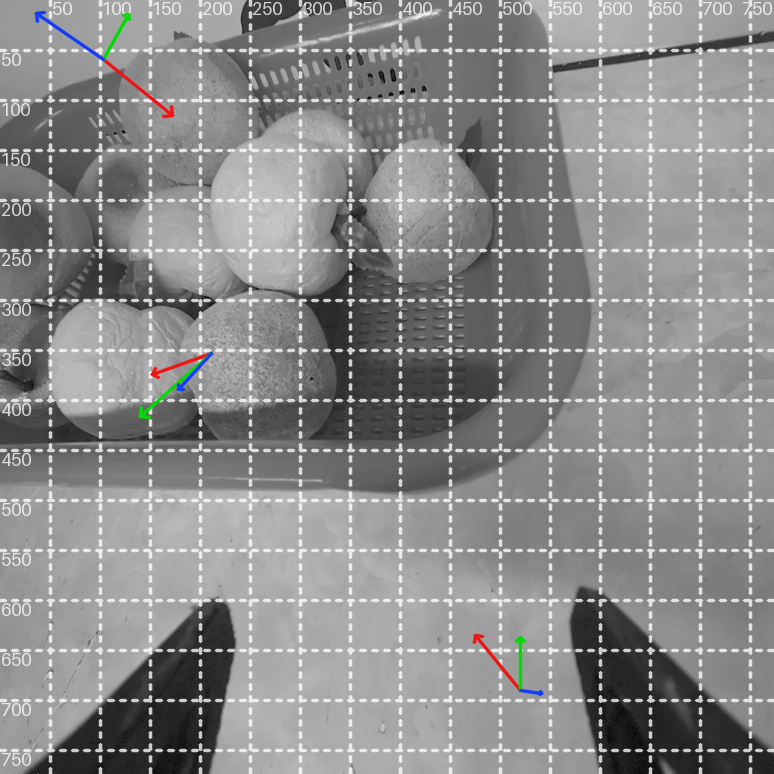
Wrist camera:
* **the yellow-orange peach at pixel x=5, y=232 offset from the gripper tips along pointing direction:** 18cm
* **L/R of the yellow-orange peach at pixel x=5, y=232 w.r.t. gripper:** left
